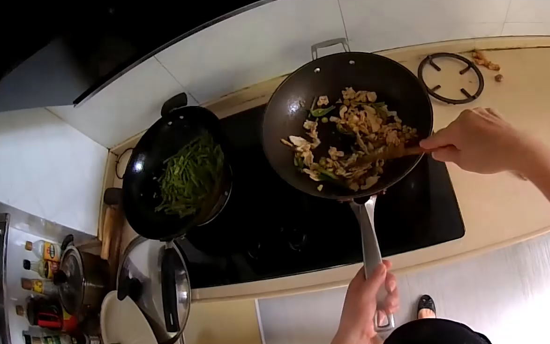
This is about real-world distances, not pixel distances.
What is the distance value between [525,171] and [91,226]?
3.362 ft

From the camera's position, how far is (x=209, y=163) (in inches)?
25.80

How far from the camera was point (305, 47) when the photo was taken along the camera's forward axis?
0.659 metres

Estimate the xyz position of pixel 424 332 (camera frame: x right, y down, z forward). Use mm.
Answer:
(247, 277, 391)

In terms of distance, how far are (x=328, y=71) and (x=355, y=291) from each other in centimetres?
46.4

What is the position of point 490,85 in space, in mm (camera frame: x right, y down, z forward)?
(523, -237, 554)

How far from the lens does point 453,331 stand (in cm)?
36.1

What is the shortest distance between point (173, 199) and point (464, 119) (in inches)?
24.37

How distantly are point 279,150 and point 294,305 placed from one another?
894 millimetres

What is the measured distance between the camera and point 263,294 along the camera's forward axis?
582 mm

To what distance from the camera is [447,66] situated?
0.618 metres

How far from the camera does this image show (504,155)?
0.214 meters

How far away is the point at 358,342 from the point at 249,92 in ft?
2.190

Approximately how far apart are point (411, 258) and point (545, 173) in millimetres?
379

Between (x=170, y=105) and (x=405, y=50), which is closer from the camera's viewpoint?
(x=405, y=50)

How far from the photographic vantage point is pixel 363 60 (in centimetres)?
56.7

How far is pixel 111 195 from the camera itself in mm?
865

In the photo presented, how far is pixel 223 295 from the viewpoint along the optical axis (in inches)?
24.05

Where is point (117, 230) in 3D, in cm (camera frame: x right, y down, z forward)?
(-49.4, 16.2, 78.3)
